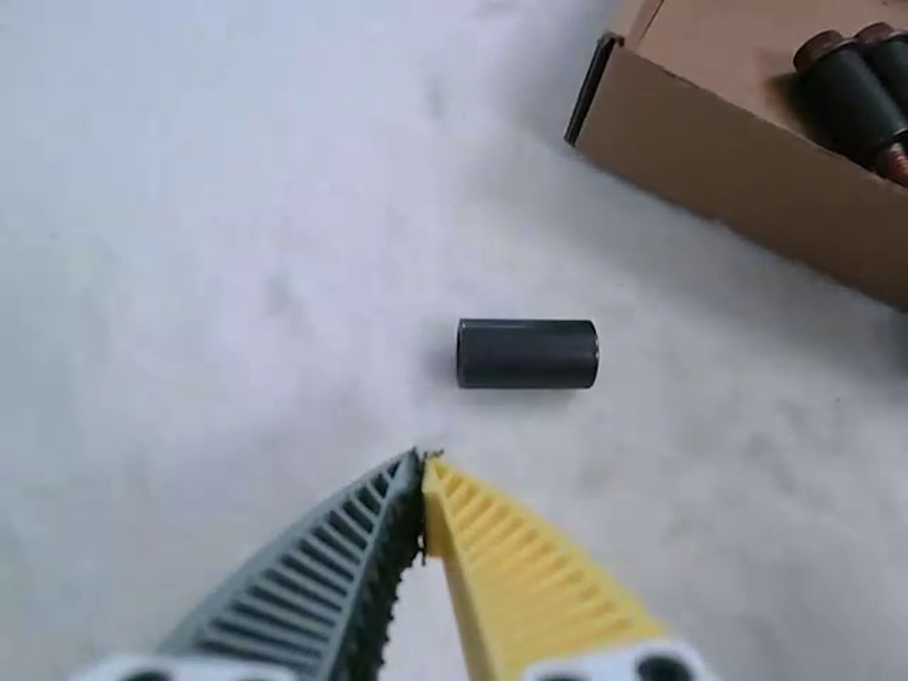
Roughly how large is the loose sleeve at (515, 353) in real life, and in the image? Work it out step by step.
Real size ≈ 3.5 cm
Edge pixels: (456, 353), (597, 355)
Size in the image = √((597 − 456)² + (355 − 353)²) = 141 px
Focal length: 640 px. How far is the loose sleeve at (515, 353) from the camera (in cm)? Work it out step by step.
Depth = focal length × real size / size in the image = 640 × 3.5 / 141 = 15.9 cm
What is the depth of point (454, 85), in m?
0.207
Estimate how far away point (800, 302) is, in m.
0.185
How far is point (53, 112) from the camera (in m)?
0.191
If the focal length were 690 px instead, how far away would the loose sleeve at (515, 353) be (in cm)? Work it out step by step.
Depth = focal length × real size / size in the image = 690 × 3.5 / 141 = 17.1 cm
